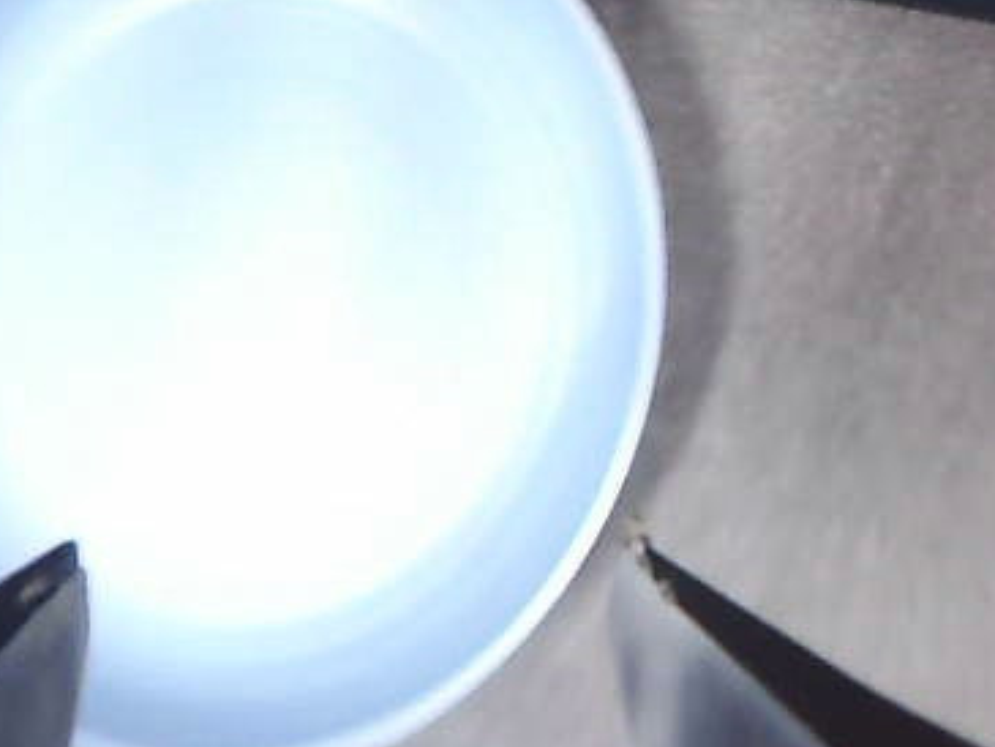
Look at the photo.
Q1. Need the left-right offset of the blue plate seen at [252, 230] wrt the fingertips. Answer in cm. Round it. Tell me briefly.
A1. 2 cm left or so.

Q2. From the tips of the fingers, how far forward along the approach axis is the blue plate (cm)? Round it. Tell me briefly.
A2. 16 cm from the fingertips.

